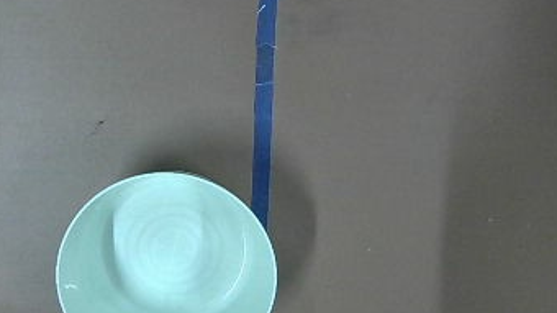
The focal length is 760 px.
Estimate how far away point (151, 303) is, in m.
0.452
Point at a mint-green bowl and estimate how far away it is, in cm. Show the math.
Location: (166, 271)
Edge pixels: (56, 275), (276, 275)
Size in the image = 276 - 56 = 220 px
Physical size ≈ 12.0 cm
Distance = focal length × physical size / size in the image = 760 × 12.0 / 220 = 41.5 cm
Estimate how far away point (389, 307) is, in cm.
45.8
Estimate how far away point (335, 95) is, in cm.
43.0
